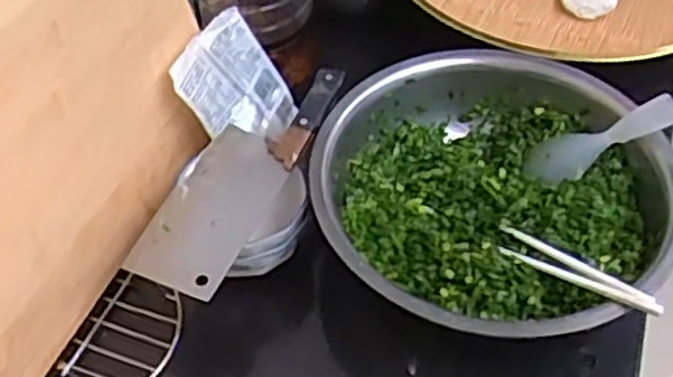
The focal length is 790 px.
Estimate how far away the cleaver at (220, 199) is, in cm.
75.5
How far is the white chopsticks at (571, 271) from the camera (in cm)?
68.8
